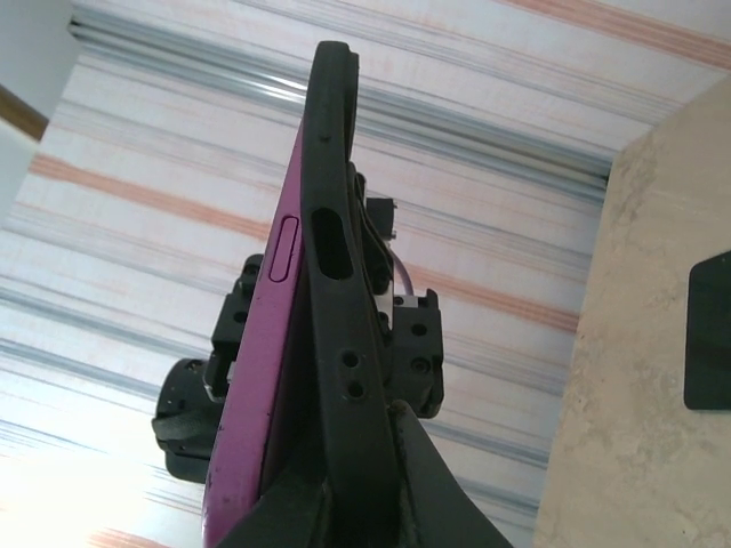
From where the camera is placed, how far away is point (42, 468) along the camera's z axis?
685 millimetres

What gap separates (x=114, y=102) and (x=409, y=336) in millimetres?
806

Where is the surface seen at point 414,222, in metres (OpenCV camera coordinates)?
(0.086, -0.083, 0.758)

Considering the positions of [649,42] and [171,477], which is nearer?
[649,42]

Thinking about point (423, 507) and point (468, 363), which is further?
point (468, 363)

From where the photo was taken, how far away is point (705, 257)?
1.499 feet

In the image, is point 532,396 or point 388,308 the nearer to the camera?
point 388,308

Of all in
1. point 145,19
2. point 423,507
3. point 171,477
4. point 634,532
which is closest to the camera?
point 423,507

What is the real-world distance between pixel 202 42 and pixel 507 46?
0.500 meters

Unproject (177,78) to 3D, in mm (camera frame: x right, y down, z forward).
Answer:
(-327, -341, 788)

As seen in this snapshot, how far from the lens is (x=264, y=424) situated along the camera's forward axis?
78 millimetres

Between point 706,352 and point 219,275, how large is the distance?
64.6 centimetres

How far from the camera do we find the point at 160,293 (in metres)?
0.733

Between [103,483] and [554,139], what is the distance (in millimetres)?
895

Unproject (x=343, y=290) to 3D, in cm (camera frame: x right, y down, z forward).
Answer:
(-0.4, 0.4, 8.4)

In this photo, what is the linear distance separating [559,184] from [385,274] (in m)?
0.681

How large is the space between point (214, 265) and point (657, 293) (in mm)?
629

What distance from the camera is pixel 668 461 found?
1.398ft

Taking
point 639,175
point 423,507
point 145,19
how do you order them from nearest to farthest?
point 423,507 → point 639,175 → point 145,19

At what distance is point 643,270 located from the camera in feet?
1.817

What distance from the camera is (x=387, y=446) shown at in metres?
0.070

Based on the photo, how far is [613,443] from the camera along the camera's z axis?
512 millimetres

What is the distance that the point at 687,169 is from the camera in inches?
20.79
